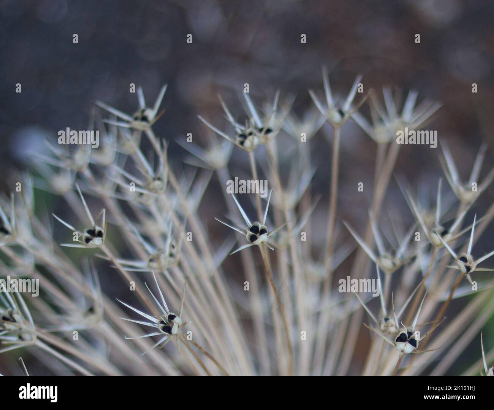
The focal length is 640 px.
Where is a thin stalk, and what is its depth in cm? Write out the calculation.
Position in the image: (282, 314)
Edge pixels: (259, 248), (293, 374)
Span in the image = √((293 − 259)² + (374 − 248)²) = 131 px
Real span ≈ 4.2 cm
Depth = focal length × real span / span in the image = 640 × 4.2 / 131 = 20.5 cm
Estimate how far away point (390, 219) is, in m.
0.264
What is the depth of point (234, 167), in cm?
27.1
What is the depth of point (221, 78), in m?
0.273
